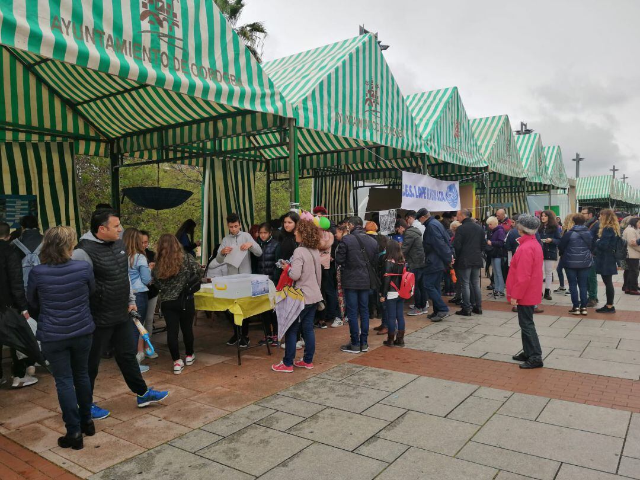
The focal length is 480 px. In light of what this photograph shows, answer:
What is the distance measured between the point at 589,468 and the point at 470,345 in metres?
3.17

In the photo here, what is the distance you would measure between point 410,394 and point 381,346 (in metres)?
1.78

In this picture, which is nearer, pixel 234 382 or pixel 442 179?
pixel 234 382

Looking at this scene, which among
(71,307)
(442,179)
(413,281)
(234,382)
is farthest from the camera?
(442,179)

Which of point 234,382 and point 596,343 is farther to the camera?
point 596,343

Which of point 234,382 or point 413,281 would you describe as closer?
point 234,382

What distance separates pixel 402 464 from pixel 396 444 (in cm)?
30

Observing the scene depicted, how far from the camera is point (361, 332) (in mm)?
6117

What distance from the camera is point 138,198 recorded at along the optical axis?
8055mm

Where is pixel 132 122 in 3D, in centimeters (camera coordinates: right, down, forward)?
(-317, -199, 816)

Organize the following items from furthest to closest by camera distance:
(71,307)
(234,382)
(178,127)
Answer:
1. (178,127)
2. (234,382)
3. (71,307)

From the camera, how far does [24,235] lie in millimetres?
6023

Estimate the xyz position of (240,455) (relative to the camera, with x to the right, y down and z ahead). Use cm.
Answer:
(-56, 153, 343)

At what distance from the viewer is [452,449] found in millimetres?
3469

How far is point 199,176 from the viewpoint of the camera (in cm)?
2453

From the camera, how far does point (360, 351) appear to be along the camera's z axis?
240 inches

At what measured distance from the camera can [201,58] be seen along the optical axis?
5.31 meters

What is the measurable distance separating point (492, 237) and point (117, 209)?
733 centimetres

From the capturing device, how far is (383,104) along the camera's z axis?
27.5ft

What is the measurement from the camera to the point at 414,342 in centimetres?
656

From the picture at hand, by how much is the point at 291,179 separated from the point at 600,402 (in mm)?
4308

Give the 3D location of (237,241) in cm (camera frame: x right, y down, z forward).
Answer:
(-112, 2, 653)

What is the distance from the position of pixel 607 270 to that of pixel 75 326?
8.33 metres
